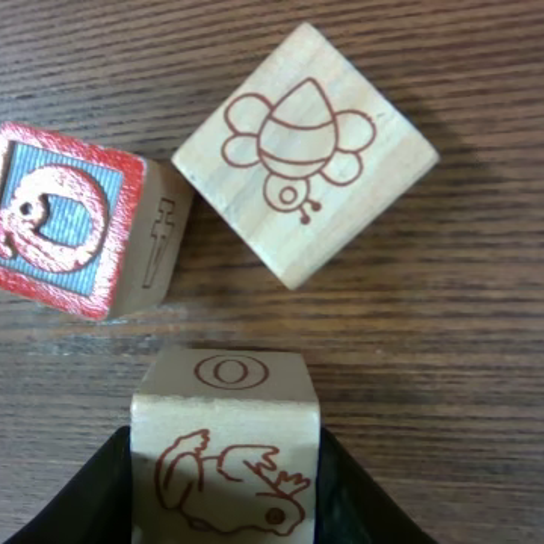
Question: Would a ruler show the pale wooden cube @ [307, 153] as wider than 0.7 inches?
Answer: Yes.

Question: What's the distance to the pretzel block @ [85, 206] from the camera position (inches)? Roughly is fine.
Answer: 3

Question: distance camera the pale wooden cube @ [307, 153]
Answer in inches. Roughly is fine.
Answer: 3

